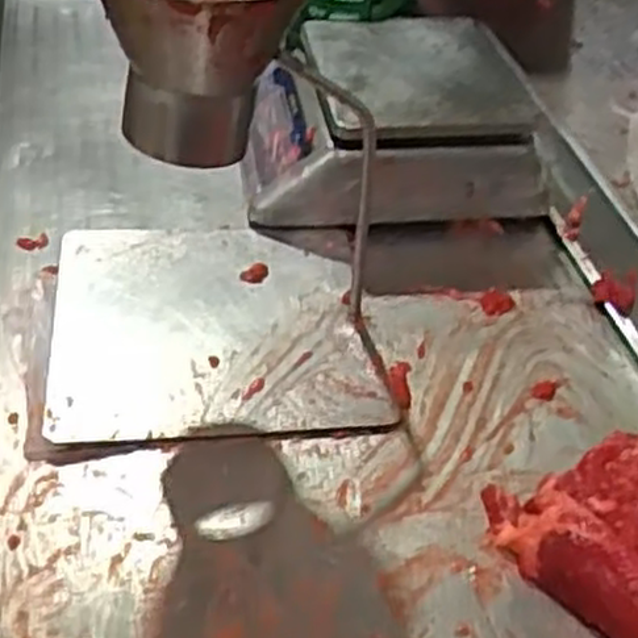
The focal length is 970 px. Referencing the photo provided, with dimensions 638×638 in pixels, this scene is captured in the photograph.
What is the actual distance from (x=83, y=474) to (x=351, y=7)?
22.78 inches

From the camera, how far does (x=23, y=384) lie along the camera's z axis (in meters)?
0.711

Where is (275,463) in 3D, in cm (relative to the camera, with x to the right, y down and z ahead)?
(-2.9, 9.7, 66.0)

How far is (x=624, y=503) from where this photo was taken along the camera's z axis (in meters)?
0.618

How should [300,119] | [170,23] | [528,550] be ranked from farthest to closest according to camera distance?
1. [300,119]
2. [528,550]
3. [170,23]

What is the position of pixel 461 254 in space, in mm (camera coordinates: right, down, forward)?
(129, -59, 876)

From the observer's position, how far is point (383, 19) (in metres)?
0.992

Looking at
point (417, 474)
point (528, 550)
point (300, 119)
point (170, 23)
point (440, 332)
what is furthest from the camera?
point (300, 119)

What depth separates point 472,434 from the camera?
0.698 meters

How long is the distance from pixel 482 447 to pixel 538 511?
8.0 cm

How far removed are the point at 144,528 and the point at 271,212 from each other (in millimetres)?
340

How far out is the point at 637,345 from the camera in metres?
0.817

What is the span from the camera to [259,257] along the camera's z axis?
842 mm

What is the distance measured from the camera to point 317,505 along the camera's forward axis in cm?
64.1

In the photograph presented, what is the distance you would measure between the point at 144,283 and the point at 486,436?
0.986 feet

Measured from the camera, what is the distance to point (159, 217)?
900mm

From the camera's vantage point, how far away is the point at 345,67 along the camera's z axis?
0.883 meters

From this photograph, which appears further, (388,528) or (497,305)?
(497,305)

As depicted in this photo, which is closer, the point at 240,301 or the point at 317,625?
the point at 317,625

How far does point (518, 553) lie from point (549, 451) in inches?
4.14

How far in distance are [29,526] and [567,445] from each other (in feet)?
1.221

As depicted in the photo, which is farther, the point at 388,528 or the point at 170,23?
the point at 388,528

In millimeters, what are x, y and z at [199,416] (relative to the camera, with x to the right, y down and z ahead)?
(-84, 68, 684)
